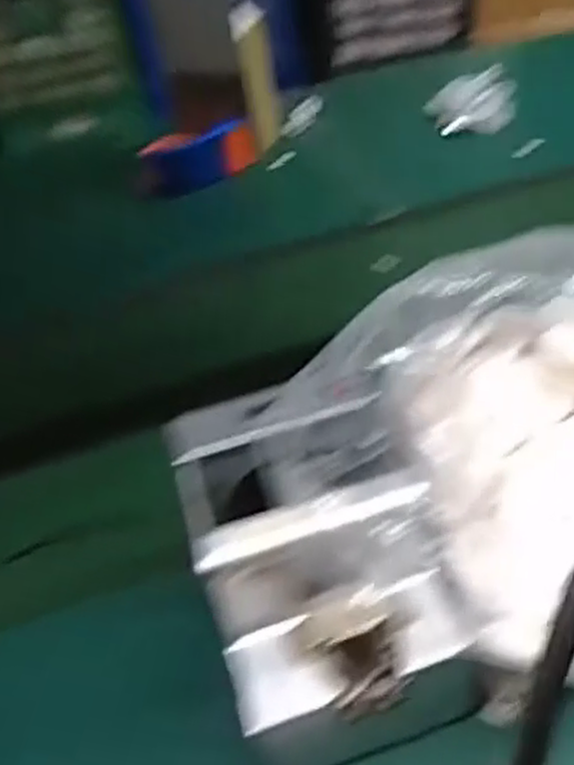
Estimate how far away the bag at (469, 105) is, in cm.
112.2
